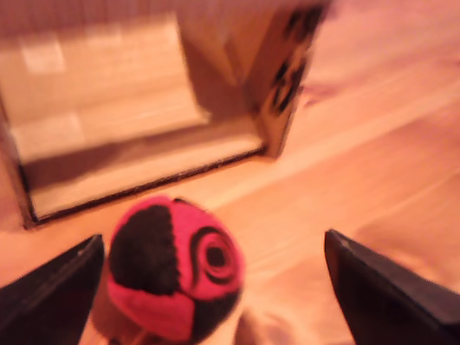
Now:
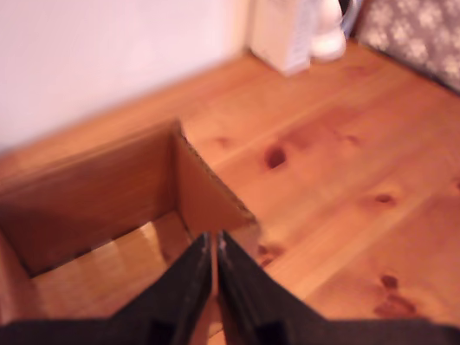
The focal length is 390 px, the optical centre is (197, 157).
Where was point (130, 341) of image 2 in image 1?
on the gripper
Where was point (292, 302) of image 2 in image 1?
on the gripper
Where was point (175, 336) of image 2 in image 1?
on the gripper
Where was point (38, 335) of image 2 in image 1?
on the gripper
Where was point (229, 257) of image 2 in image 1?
on the gripper
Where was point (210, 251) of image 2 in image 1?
on the gripper
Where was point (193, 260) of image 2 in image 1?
on the gripper
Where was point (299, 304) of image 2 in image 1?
on the gripper
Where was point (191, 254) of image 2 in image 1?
on the gripper
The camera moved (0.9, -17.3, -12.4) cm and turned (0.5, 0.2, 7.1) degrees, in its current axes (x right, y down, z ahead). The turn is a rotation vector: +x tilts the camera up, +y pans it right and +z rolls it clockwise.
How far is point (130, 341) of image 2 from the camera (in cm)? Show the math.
Match in image 1: it moves with the camera, so can't triangulate
Depth: about 5.4 cm
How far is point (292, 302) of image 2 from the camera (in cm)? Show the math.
Match in image 1: it moves with the camera, so can't triangulate
Depth: about 8.3 cm
